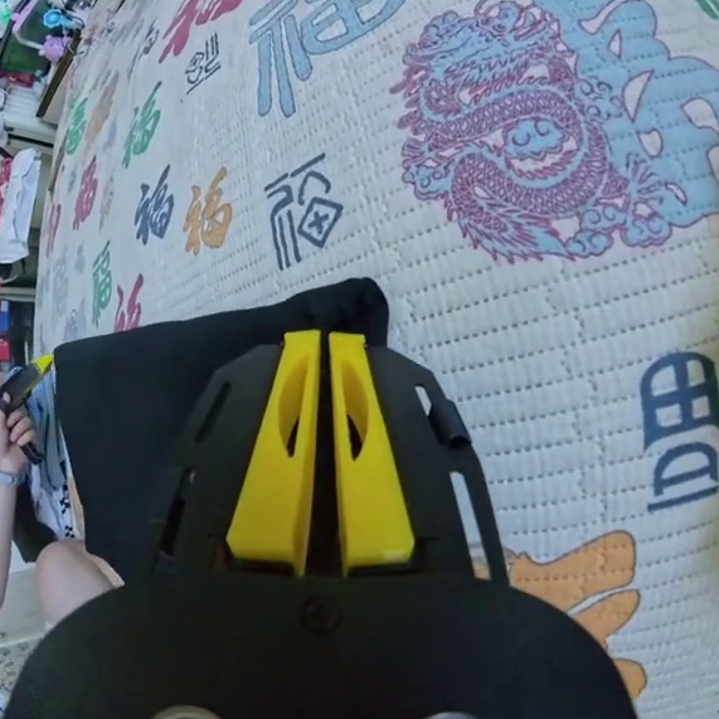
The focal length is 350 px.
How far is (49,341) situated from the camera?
0.56 metres

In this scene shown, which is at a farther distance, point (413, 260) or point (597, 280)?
point (413, 260)

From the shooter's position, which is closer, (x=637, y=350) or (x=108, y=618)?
(x=108, y=618)

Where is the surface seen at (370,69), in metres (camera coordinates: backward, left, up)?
(-0.163, -0.010, 0.166)

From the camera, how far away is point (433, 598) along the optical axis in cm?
4.9

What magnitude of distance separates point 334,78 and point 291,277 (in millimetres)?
129

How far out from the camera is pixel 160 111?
0.28m

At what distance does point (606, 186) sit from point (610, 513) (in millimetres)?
132

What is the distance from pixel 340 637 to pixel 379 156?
18.9 centimetres

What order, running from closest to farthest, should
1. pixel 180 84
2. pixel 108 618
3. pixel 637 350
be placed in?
pixel 108 618 → pixel 637 350 → pixel 180 84

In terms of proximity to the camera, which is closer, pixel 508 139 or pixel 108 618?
pixel 108 618

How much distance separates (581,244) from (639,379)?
5.7cm

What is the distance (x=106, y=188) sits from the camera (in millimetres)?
367

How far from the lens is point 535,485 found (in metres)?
0.14

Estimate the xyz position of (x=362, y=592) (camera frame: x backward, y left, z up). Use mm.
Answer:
(-50, -1, -37)

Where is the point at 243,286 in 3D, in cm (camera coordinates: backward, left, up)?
(-21.9, 7.5, 4.8)

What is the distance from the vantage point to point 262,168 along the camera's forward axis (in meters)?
0.21

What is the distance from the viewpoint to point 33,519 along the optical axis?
47.5 centimetres

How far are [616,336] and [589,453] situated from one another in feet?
0.15

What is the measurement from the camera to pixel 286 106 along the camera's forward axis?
194 mm

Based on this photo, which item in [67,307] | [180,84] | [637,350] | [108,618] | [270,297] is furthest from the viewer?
[67,307]

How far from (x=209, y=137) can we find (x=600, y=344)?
11.85 inches

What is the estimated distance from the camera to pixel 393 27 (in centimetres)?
15.3
